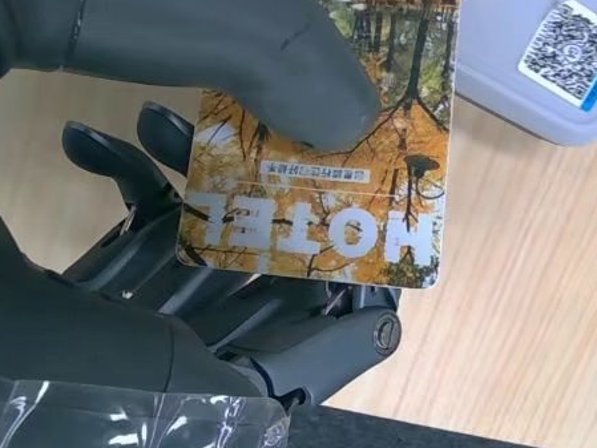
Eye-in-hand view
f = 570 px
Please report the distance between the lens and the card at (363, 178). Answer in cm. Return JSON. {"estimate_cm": 12.2}
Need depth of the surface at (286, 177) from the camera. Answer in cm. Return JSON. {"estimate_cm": 12.4}
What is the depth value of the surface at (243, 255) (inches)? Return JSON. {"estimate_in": 5.0}
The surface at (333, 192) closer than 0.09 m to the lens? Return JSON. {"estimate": false}
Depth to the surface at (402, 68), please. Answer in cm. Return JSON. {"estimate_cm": 12.0}
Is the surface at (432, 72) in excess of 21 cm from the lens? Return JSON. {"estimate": false}
